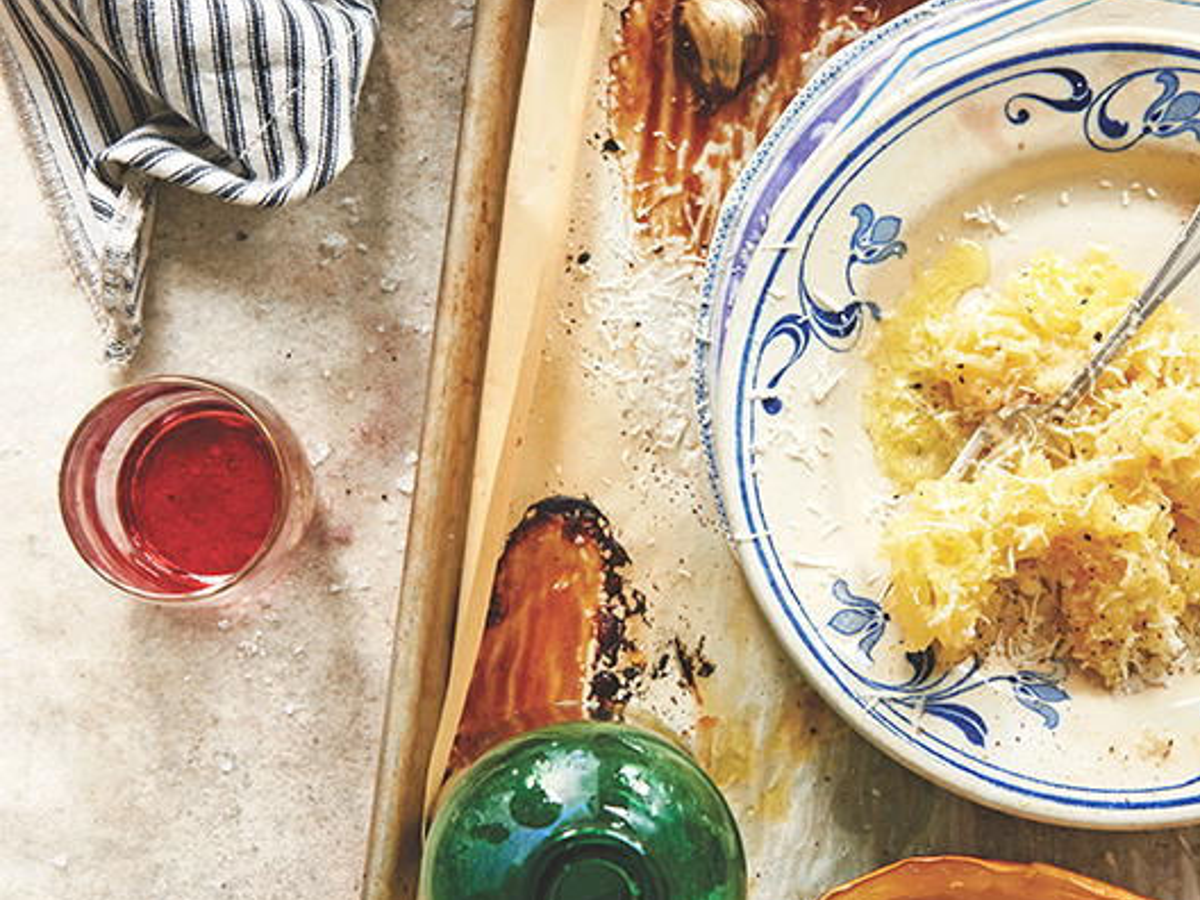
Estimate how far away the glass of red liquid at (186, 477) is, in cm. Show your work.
Opposite edges: (58, 490), (314, 490)
Real size ≈ 7.3 cm
Apparent size = 314 - 58 = 256 px
Focal length ≈ 2720 px
Distance from the camera = focal length * real size / apparent size = 2720 * 7.3 / 256 = 77.6 cm
